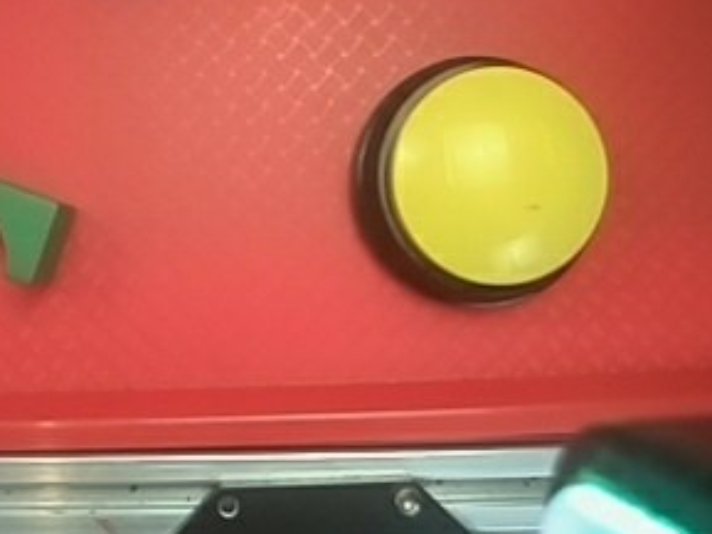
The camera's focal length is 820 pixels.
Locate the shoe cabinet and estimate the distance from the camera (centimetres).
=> I don't see the shoe cabinet anywhere in the frame.
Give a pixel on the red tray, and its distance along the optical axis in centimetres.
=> (x=237, y=328), 28.4 cm
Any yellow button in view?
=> yep
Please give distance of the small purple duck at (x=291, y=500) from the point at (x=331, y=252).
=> This photo doesn't show any small purple duck.
